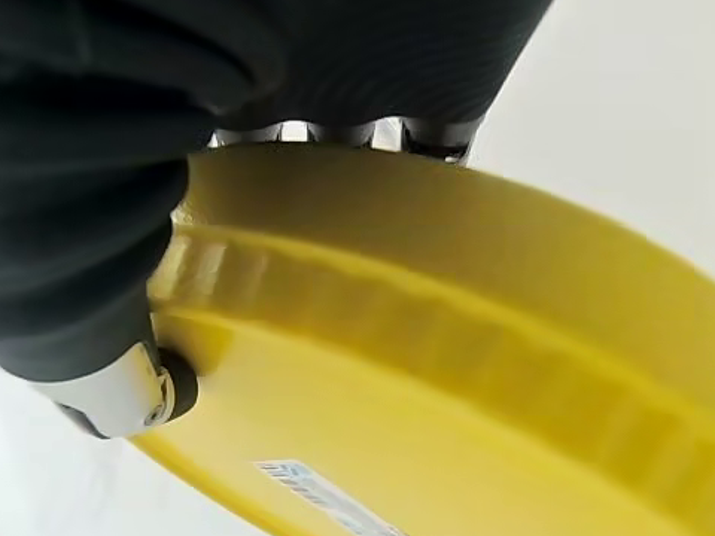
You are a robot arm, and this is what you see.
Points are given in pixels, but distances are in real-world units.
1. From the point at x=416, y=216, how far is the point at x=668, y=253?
42 mm
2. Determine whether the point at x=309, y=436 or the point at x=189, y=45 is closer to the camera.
the point at x=189, y=45
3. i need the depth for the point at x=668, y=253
88 mm
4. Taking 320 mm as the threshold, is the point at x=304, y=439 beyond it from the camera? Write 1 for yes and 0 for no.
0
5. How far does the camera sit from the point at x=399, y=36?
76 mm
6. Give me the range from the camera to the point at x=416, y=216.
82 mm
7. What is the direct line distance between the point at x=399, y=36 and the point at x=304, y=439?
100 mm
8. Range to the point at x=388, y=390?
77 mm
